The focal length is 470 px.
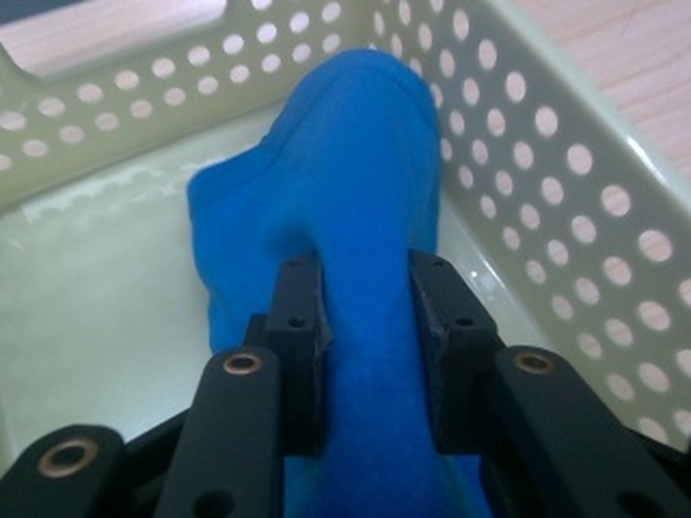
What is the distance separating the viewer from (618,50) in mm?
253

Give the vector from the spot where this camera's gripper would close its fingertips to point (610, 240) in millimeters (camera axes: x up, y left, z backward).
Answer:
(13, -72, -23)

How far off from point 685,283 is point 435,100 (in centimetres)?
10.5

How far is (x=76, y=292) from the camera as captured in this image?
179 mm

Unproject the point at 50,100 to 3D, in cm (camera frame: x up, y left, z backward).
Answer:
(6.0, 11.1, -16.9)

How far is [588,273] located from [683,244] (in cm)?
3.3

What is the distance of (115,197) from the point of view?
0.197m

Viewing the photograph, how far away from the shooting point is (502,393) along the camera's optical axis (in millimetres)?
66

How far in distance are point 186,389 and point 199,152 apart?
0.106 m

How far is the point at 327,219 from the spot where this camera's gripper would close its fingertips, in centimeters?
1.9

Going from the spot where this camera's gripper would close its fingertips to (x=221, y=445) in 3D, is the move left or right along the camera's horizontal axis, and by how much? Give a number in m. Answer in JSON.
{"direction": "left", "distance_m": 0.017}

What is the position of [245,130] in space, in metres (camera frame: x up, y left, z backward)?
(0.060, 0.047, -0.216)

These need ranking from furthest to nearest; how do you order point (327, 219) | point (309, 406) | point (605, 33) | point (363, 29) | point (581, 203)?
point (605, 33)
point (363, 29)
point (581, 203)
point (327, 219)
point (309, 406)

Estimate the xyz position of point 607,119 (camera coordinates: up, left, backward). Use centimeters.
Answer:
(3.6, -6.8, -12.4)

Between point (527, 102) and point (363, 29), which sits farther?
point (363, 29)

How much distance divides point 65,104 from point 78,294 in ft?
0.243

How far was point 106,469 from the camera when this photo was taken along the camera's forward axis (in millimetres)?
53

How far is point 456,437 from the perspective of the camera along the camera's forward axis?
76 mm

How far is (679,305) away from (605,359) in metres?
0.037

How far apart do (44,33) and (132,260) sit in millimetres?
150

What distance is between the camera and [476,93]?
0.535 feet

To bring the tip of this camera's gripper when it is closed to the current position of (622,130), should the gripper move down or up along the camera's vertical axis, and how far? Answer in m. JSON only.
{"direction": "up", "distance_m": 0.040}

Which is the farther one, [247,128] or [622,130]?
[247,128]

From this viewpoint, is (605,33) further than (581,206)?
Yes

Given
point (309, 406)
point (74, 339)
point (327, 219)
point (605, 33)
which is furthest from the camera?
point (605, 33)

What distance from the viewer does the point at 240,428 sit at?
0.184 feet

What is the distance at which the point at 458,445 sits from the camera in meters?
0.076
